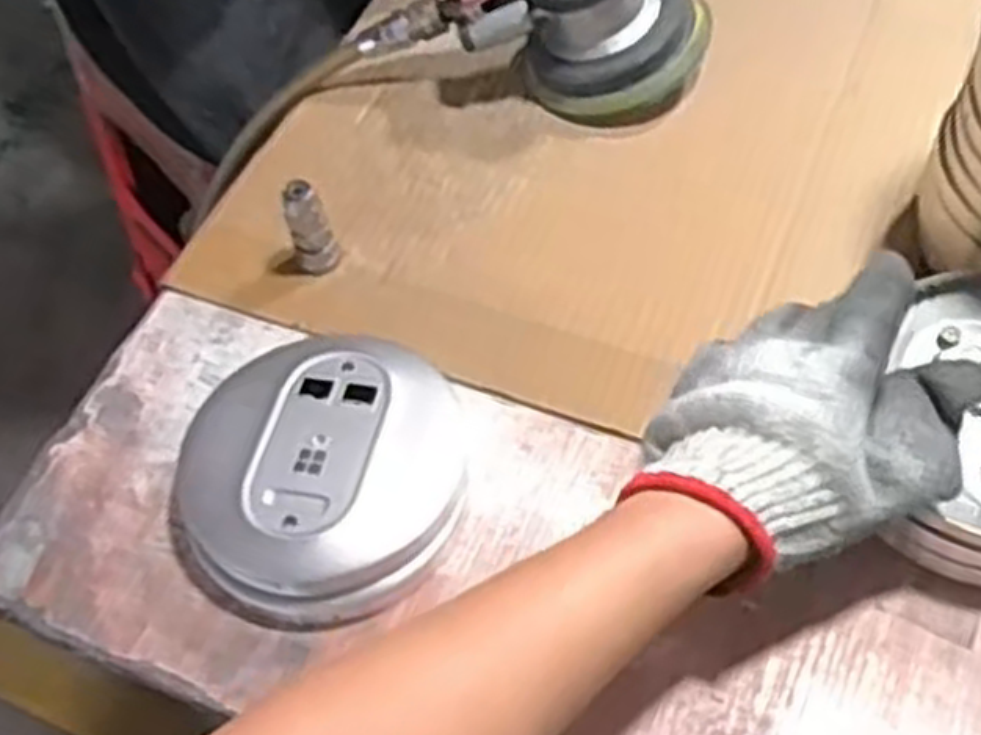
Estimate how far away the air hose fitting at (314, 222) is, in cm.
63.5
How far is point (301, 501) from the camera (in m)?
0.55
